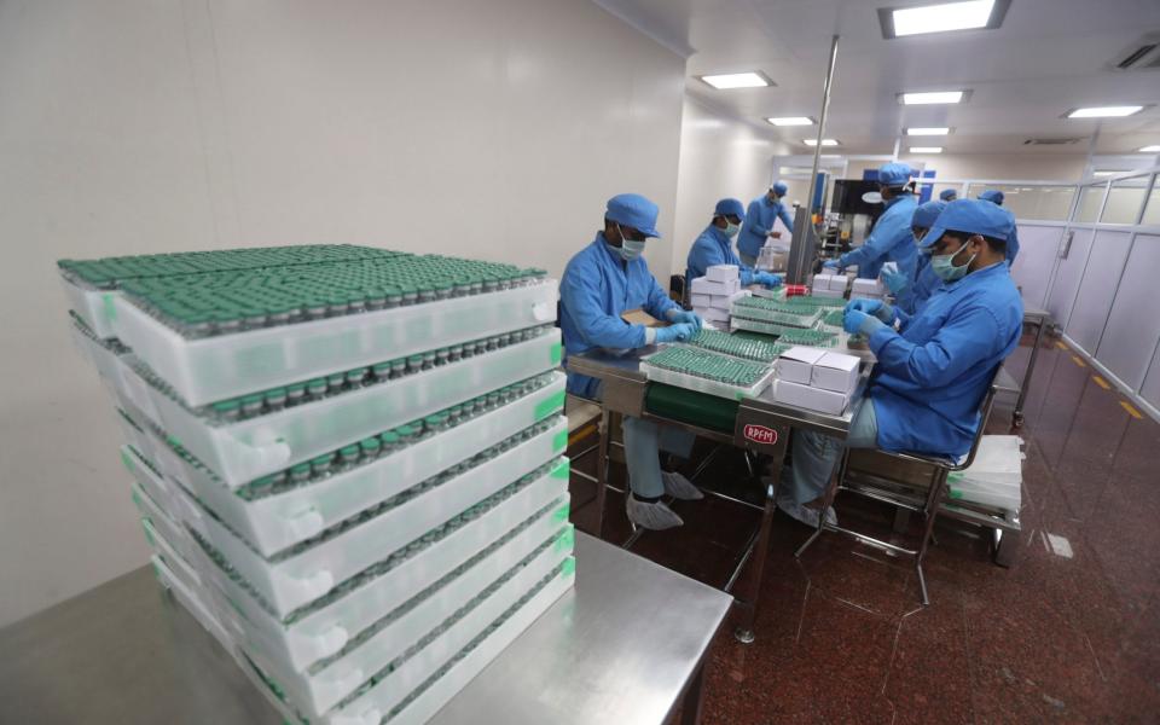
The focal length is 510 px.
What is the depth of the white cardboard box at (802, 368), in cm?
176.1
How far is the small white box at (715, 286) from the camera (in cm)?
295.9
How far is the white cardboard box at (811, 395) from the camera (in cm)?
173.2
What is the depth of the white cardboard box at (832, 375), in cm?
169.5
